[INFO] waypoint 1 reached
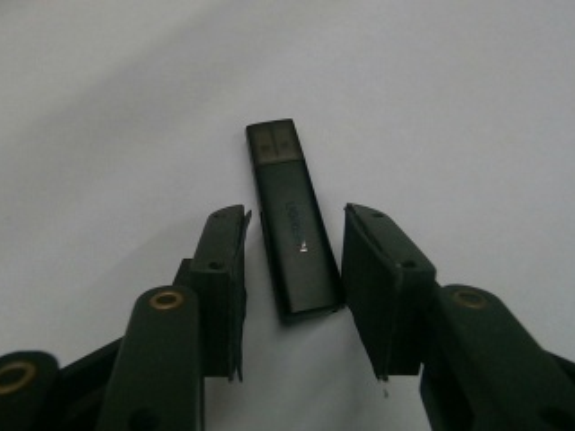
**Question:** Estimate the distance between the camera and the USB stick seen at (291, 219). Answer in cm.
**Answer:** 11.2 centimeters

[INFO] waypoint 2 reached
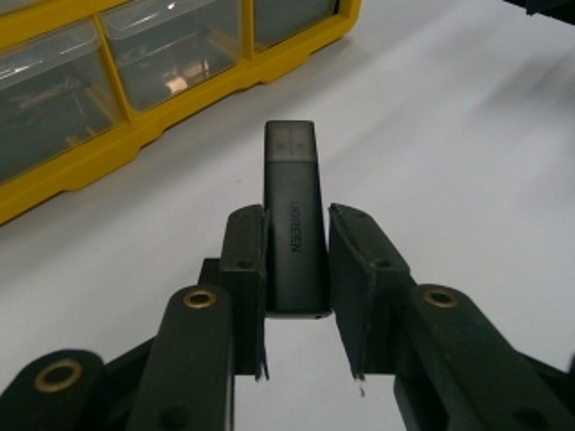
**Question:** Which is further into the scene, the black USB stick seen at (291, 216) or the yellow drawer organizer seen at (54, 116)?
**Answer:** The yellow drawer organizer

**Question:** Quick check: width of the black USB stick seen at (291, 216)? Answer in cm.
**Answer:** 1.3 centimeters

